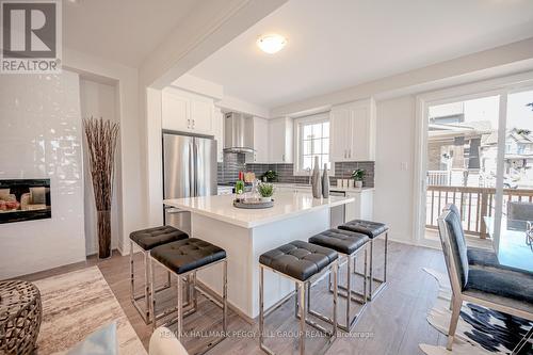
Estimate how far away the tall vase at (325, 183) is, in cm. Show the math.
Edge pixels: (325, 163), (326, 198)
True span ≈ 36.9 cm
Span in the image = √((326 − 325)² + (198 − 163)²) = 35 px
Focal length ≈ 220 px
Depth = focal length × true span / span in the image = 220 × 36.9 / 35 = 231.9 cm
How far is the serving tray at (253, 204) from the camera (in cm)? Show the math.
Edge pixels: (233, 204), (273, 204)
True span ≈ 33.5 cm
Span in the image = 273 − 233 = 40 px
Depth = focal length × true span / span in the image = 220 × 33.5 / 40 = 184.2 cm
